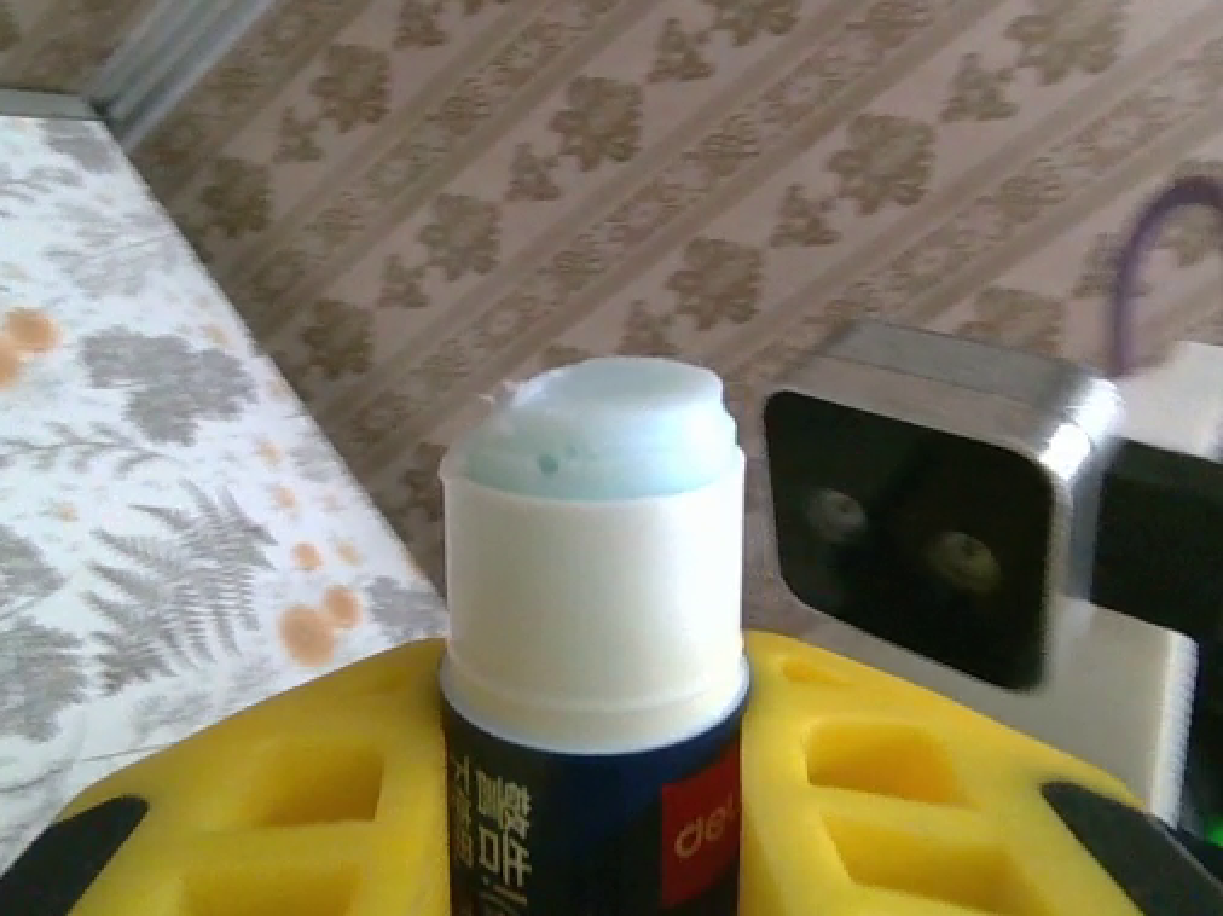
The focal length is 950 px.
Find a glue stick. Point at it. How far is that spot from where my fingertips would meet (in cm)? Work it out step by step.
Where the fingertips would meet: at (591, 684), depth ≈ 9.4 cm
Glue stick: at (595, 665), depth ≈ 6.5 cm
Ahead = object depth - fingertip depth = 6.5 - 9.4 = -2.9 cm
Right of the fingertips ≈ 0.0 cm
Down from the fingertips ≈ -1.2 cm
Straight-line distance = sqrt(ahead^2 + right^2 + down^2) = sqrt((-2.9)^2 + 0.0^2 + (-1.2)^2) = 3.1 cm
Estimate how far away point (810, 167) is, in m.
0.632
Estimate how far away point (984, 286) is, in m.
0.616
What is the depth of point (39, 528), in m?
0.467
